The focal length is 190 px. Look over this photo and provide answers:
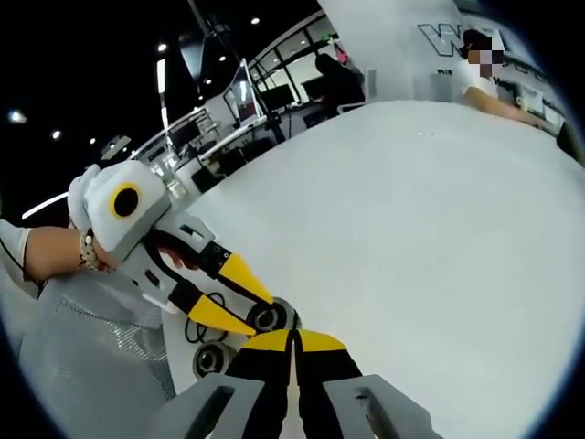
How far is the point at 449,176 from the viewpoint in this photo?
0.626 feet

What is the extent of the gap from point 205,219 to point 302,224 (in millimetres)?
243

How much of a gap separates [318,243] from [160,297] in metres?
0.15

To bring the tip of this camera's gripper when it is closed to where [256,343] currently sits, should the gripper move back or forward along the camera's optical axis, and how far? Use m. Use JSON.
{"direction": "back", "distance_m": 0.045}

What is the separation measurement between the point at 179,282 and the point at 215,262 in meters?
0.03

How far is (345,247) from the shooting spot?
0.592ft

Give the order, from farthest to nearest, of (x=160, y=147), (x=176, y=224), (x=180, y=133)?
(x=160, y=147), (x=180, y=133), (x=176, y=224)

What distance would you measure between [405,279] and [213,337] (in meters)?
0.18

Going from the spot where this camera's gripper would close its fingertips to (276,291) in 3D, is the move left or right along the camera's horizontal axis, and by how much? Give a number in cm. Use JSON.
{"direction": "left", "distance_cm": 2.1}

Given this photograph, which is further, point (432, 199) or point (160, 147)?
point (160, 147)

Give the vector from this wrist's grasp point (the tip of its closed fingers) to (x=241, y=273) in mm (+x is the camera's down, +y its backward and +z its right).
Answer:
(-31, -11, -43)

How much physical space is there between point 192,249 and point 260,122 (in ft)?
1.87

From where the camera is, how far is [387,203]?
0.663 ft

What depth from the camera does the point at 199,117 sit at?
4107 millimetres

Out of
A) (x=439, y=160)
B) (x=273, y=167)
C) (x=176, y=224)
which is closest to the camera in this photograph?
(x=176, y=224)

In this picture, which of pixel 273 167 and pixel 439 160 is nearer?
pixel 439 160

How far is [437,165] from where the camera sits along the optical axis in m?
0.22

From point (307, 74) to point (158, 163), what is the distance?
409.4 centimetres

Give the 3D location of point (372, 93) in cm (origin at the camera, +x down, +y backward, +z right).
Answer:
(-129.9, -136.6, 72.8)

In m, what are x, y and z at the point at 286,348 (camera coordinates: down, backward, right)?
(0.055, -0.079, -0.004)

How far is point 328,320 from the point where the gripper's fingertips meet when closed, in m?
0.02

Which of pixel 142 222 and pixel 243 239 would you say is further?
pixel 243 239

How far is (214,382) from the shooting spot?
0.05 metres

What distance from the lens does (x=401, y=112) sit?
1.605ft

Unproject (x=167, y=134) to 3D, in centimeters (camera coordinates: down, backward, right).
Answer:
(-258.8, -385.4, -338.1)

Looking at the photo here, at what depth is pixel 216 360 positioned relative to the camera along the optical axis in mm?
113

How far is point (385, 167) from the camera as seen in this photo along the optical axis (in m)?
0.26
